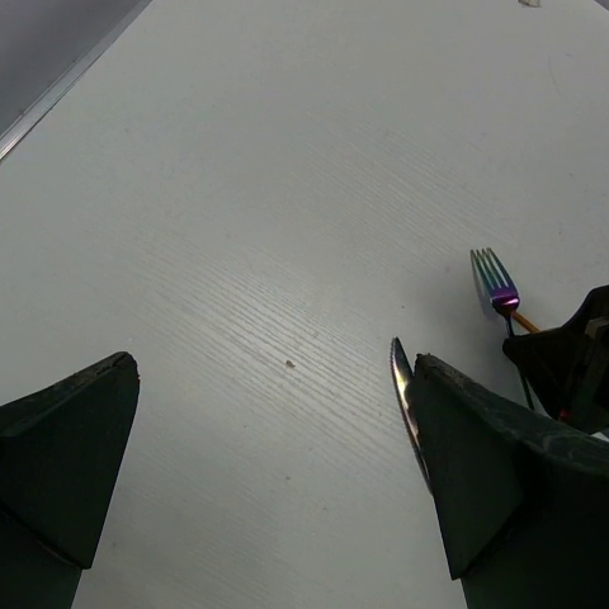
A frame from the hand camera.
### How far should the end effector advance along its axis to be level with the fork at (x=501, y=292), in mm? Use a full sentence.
Along where the gripper points, the separation between its tips and the fork at (x=501, y=292) is 183 mm.

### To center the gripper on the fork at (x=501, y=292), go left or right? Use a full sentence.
To line up with the fork at (x=501, y=292), the gripper must shift right.

